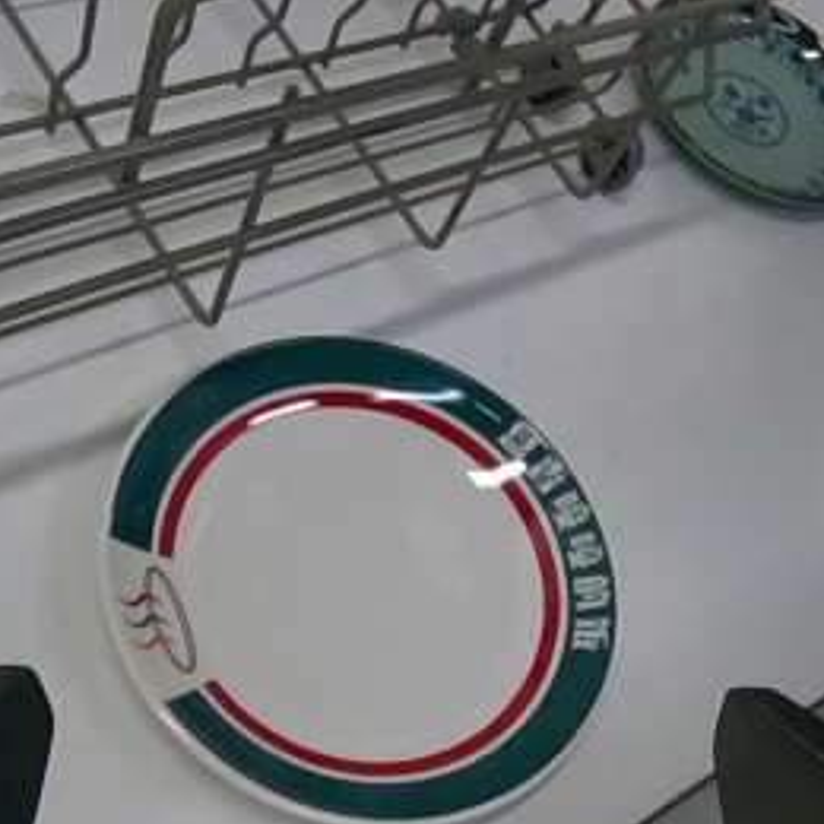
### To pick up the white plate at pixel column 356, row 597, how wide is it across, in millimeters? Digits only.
195

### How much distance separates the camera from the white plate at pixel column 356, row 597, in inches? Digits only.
18.6

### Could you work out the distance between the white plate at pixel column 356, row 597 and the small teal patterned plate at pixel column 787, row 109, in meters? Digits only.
0.418

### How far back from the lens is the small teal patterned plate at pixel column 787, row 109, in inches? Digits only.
27.4

